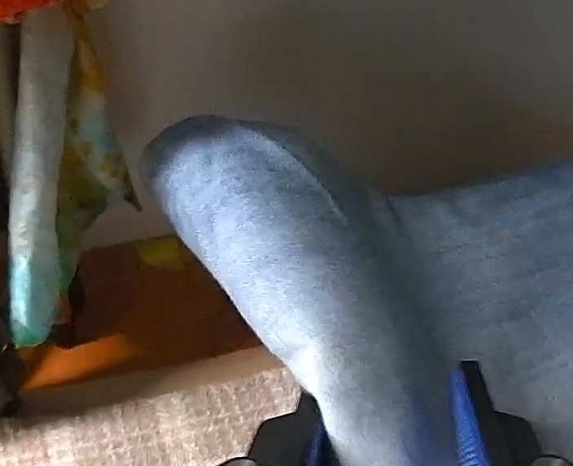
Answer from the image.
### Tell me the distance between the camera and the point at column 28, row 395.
16.3 cm

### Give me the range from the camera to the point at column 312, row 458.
8.3 cm

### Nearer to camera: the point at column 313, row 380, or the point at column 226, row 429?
The point at column 313, row 380

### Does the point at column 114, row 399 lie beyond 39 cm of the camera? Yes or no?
No

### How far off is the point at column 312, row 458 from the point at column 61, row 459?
11.0 cm

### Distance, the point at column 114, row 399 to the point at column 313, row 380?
9.6 cm

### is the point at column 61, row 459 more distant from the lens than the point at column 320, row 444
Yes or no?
Yes

